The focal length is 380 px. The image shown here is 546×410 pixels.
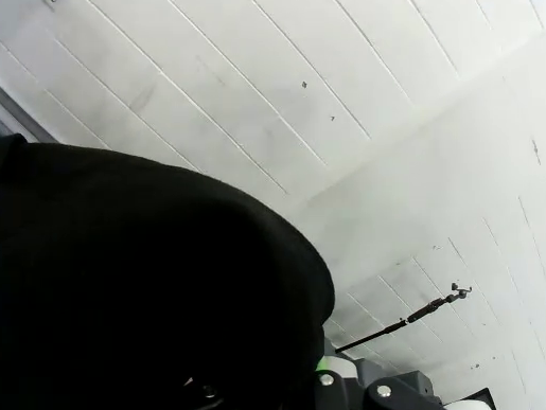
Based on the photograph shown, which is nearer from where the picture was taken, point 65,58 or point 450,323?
point 65,58

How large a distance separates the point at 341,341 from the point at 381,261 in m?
0.640

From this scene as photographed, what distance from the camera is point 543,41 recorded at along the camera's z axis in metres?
0.981

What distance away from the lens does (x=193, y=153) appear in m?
1.409

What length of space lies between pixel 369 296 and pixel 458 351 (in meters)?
0.809

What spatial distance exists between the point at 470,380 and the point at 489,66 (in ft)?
6.906

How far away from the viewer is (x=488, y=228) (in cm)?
144.2

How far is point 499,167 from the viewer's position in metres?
1.275

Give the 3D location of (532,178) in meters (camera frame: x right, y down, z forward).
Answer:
(1.031, -0.108, 1.277)

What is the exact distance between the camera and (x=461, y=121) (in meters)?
1.195

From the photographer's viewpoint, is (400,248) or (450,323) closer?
(400,248)

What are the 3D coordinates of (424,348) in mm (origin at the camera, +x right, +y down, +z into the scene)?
(863, 822, 1970)

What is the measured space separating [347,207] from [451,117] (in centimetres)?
52.2

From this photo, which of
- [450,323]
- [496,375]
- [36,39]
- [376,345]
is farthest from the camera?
[496,375]

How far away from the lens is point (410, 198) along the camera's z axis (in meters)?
1.402

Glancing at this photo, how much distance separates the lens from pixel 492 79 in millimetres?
1093

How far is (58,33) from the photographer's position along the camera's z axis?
1134mm

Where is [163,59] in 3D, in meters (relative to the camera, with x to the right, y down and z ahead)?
(-0.373, -0.491, 1.200)

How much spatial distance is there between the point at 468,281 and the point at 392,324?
0.463 meters

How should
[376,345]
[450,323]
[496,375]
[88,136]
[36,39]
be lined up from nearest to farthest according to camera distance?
1. [36,39]
2. [88,136]
3. [450,323]
4. [376,345]
5. [496,375]

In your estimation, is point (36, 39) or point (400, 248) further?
point (400, 248)

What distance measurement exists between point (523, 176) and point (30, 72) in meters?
1.982

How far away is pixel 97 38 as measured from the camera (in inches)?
45.39
